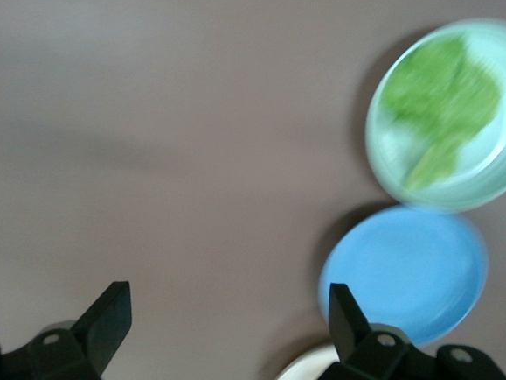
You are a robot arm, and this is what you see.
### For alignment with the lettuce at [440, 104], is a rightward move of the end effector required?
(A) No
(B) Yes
(B)

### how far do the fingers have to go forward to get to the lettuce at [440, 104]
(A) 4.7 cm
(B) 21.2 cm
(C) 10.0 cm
(B)

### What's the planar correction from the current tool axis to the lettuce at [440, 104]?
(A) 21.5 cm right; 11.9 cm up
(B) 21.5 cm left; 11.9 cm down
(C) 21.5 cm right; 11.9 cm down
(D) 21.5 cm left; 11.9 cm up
(A)

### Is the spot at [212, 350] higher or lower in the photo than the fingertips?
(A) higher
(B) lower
(B)

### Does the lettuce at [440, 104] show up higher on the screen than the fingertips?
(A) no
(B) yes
(B)

